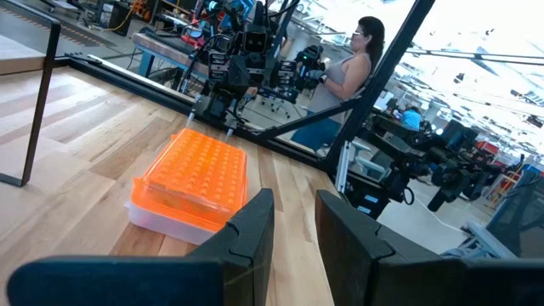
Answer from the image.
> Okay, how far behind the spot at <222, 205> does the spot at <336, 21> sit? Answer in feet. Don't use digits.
Ten feet
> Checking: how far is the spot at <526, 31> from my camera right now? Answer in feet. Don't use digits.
Eleven feet
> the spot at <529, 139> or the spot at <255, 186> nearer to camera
The spot at <255, 186>
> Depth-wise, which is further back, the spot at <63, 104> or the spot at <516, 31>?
The spot at <516, 31>
